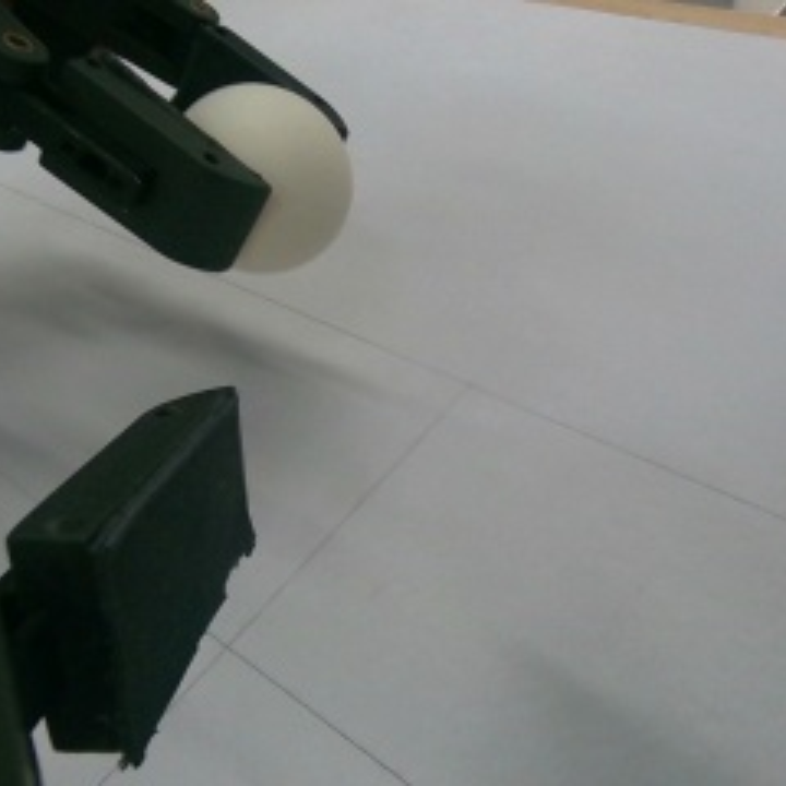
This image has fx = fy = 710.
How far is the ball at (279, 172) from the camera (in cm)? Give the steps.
Real size: about 3.8 cm
Opposite edges: (251, 84), (307, 259)
Size in the image = sqrt((307 - 251)^2 + (259 - 84)^2) = 184 px
Depth = focal length * real size / size in the image = 710 * 3.8 / 184 = 14.7 cm
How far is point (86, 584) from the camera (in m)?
0.063
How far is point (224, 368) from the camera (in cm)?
21.3
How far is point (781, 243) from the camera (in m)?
0.241
